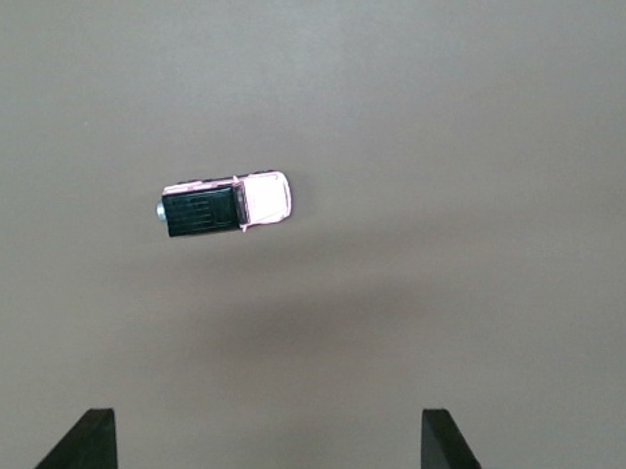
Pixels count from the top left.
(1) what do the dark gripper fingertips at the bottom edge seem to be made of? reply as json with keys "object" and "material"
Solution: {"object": "gripper fingertips", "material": "probably plastic or rubber"}
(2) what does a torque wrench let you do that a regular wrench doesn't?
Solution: it lets you tighten a bolt to a specific set torque.
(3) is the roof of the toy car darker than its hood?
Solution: yes, the roof is dark while the hood is a pale pinkish white.
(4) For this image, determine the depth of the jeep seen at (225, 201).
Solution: 50.1 cm
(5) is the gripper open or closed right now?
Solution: it's open
